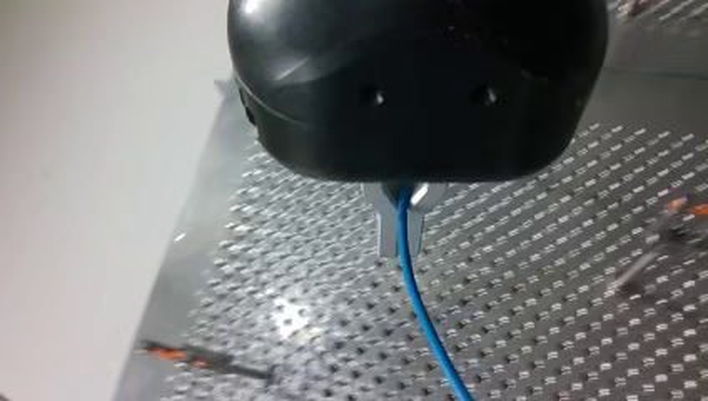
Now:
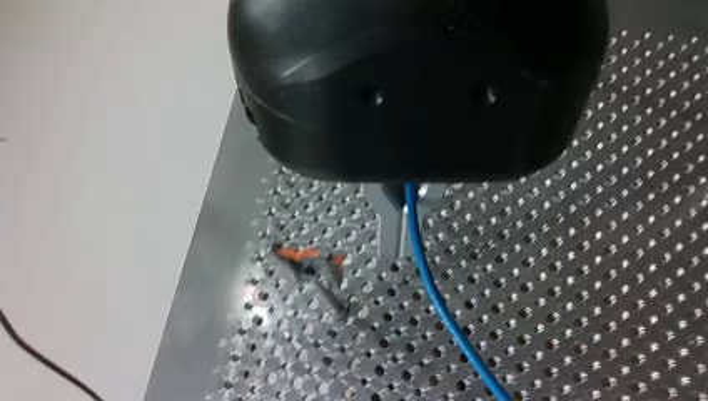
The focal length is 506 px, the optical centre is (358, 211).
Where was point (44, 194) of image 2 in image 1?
[31, 258]
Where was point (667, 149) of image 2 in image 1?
[576, 239]
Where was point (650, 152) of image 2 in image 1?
[559, 241]
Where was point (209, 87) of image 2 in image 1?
[177, 164]
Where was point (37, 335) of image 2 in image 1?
[13, 383]
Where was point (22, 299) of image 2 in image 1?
[5, 351]
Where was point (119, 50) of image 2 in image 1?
[106, 129]
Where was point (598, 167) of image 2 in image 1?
[508, 254]
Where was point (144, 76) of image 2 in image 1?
[124, 153]
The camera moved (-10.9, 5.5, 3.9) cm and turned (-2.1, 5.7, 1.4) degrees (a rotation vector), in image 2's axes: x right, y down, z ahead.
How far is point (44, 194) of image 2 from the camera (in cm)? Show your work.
Match in image 1: (31, 258)
Lens distortion: small
With the camera's turn undone = (31, 258) rotated by (2.1, -5.7, -1.4) degrees = (-43, 251)
Shift in x = -43 - 44 = -87 px
Pixels from centre = -43 - 358 = -401 px
Depth = (focal length * move right - pixels from centre * move ahead) / shift = (506 * (-10.9) - (-401) * 3.9) / (-87) = (-5515.4 - (-1563.9)) / (-87) = -3951.5 / (-87) = 45.4 cm
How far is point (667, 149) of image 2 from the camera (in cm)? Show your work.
Match in image 1: (576, 239)
Lens distortion: small
With the camera's turn undone = (576, 239) rotated by (2.1, -5.7, -1.4) degrees = (519, 215)
Shift in x = 519 - 667 = -148 px
Pixels from centre = 519 - 358 = 161 px
Depth = (focal length * move right - pixels from centre * move ahead) / shift = (506 * (-10.9) - 161 * 3.9) / (-148) = (-5515.4 - 627.9) / (-148) = -6143.3 / (-148) = 41.5 cm
